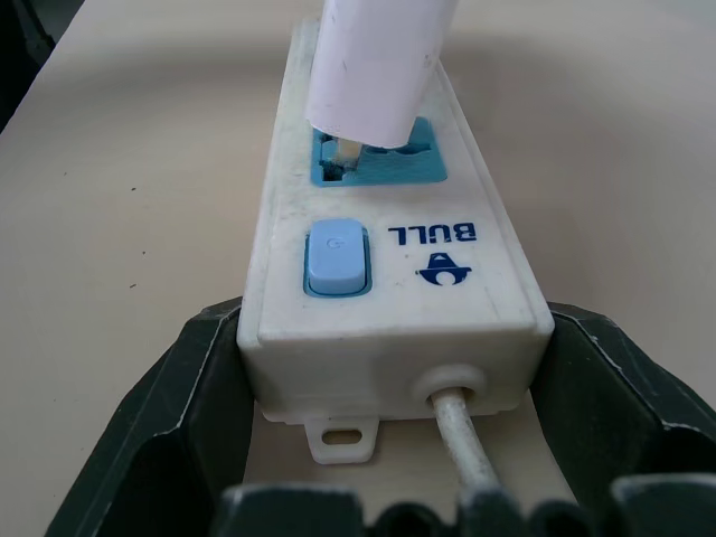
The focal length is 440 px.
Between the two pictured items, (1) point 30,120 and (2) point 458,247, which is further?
(1) point 30,120

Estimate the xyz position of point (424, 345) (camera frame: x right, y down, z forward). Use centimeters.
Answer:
(1.2, 1.3, 7.5)

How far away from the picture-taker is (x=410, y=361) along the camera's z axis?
77 millimetres

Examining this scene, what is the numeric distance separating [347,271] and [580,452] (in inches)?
1.86

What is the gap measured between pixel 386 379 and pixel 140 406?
0.04 metres

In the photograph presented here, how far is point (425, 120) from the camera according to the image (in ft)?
0.38

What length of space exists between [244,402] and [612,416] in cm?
5.8

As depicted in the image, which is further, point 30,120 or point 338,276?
point 30,120

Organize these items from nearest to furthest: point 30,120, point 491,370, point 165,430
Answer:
point 165,430, point 491,370, point 30,120

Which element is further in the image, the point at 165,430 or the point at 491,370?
the point at 491,370

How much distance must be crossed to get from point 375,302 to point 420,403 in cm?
2.2

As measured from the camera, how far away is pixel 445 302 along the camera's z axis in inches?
3.01

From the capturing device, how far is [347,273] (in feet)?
0.25

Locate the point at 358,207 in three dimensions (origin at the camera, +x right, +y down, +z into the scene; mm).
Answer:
(1, -13, 93)

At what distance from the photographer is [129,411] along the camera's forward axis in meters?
0.06

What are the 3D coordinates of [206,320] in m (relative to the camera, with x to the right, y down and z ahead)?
(-0.025, 0.009, 0.075)

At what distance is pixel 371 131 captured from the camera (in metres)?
0.08

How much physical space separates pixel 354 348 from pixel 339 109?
4.3 cm

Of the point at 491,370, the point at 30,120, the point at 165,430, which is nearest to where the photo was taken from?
the point at 165,430

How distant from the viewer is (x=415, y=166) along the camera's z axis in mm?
102

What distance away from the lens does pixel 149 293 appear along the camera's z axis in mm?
123

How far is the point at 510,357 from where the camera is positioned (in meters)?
0.08

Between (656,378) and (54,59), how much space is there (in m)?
0.28
